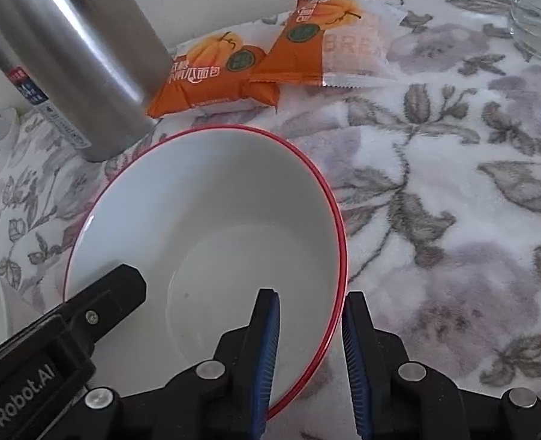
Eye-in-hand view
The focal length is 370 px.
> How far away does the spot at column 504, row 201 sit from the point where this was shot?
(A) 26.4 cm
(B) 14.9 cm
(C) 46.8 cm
(B)
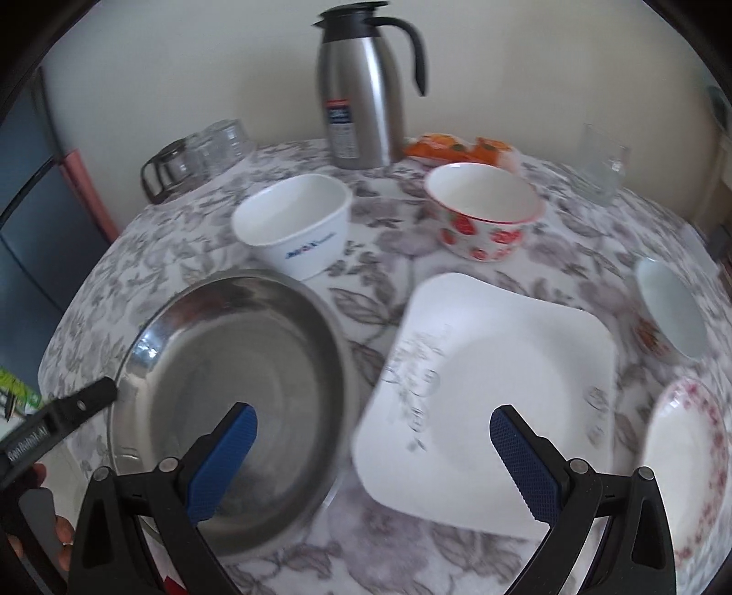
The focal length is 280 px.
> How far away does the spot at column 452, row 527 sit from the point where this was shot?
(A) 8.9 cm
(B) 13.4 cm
(B)
